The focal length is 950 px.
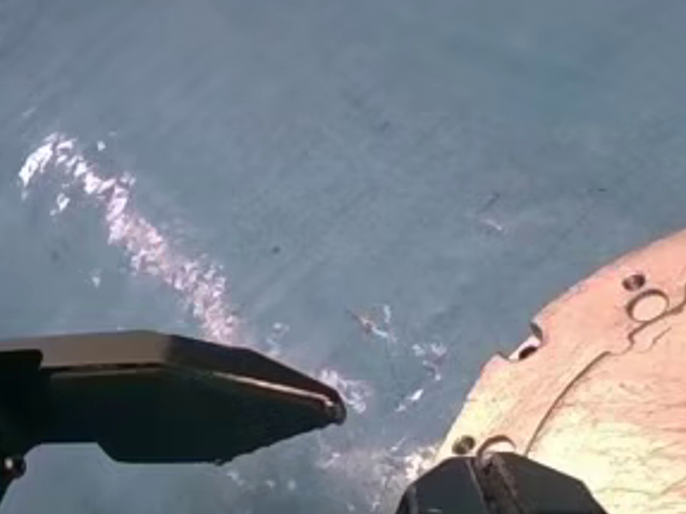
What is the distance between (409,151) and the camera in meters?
0.257

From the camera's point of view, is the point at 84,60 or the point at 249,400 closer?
the point at 249,400

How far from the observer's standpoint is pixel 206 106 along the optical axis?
0.330 meters

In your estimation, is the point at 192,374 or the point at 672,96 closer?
the point at 192,374

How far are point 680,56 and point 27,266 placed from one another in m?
0.215

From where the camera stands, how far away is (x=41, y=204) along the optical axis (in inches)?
13.70

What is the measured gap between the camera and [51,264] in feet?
1.036

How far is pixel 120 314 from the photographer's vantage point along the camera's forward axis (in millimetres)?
274

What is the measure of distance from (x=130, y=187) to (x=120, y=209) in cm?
1.0

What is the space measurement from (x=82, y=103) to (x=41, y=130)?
0.071 ft

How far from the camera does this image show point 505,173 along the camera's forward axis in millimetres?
233

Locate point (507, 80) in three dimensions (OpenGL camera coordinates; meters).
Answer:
(0.044, 0.046, -0.256)

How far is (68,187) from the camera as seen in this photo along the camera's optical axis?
345 mm

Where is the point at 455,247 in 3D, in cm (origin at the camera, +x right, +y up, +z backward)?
(2.7, 0.2, -22.5)

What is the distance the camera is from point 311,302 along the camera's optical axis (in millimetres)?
237

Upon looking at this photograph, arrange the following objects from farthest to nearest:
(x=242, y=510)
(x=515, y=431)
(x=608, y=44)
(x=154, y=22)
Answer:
(x=154, y=22) → (x=608, y=44) → (x=242, y=510) → (x=515, y=431)

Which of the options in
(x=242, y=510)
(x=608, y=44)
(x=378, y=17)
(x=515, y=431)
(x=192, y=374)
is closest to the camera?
(x=515, y=431)

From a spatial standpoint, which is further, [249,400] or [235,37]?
[235,37]

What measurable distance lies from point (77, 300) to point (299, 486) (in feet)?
0.405

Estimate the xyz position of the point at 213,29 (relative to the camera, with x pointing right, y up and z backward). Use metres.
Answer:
(-0.048, 0.083, -0.366)

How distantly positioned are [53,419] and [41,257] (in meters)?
0.155

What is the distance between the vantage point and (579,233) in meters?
0.209

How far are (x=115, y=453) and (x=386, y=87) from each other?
14.5 cm
